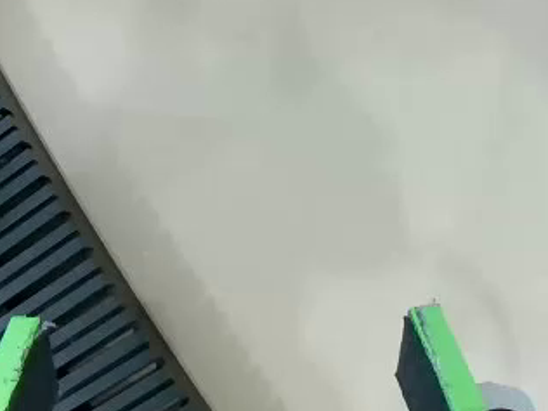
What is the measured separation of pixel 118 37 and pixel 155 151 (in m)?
0.05

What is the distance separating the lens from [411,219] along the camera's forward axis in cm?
24.0

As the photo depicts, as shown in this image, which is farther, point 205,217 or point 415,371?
point 205,217

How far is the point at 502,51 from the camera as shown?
0.792ft

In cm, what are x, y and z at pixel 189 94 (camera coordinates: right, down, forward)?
(-3.3, -4.4, 24.4)

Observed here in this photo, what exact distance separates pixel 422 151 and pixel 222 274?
0.09m

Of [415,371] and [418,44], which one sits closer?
[415,371]

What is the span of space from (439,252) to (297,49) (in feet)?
0.32

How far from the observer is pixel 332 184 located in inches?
9.51

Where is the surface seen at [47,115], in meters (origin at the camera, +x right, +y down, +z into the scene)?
(-0.093, -0.036, 0.245)

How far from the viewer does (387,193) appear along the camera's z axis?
241 mm

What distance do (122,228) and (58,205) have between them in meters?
0.03

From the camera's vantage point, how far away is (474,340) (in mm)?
238

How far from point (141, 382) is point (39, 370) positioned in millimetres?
102

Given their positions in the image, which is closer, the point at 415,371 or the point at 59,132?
the point at 415,371

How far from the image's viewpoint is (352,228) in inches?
9.48

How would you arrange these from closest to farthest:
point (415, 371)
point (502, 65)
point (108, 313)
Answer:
1. point (415, 371)
2. point (108, 313)
3. point (502, 65)

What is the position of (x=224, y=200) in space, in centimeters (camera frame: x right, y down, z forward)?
(-1.9, -0.2, 24.2)

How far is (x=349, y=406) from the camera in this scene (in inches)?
9.37

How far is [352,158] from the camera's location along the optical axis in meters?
0.24

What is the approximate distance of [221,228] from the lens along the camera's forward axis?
0.24m

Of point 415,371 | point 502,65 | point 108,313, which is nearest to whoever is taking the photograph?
point 415,371

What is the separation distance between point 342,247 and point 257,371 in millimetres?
58
